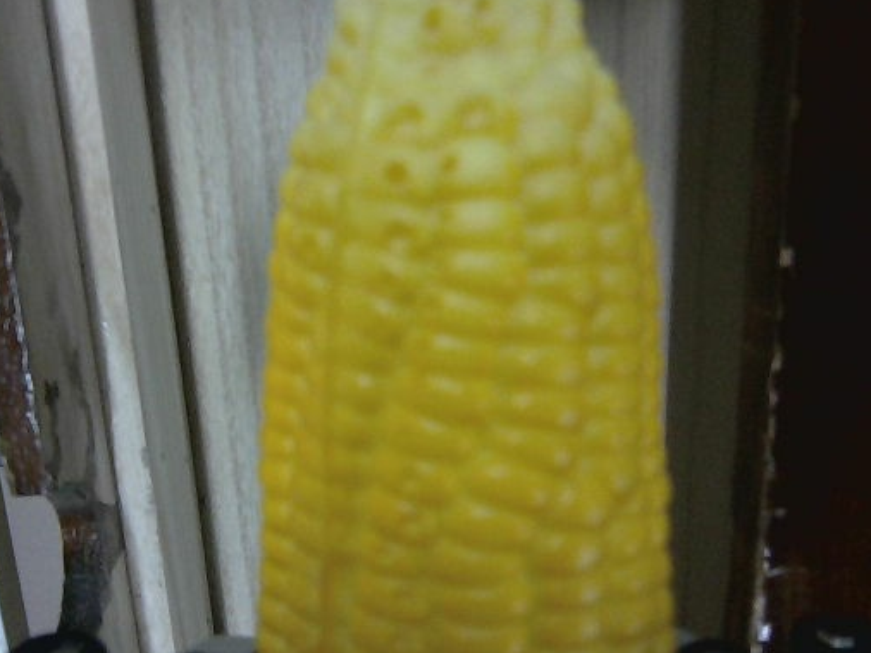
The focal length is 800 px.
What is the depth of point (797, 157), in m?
0.14
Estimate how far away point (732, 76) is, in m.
0.16
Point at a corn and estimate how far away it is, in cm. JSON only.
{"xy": [467, 485], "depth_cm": 10.0}
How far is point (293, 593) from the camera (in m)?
0.11
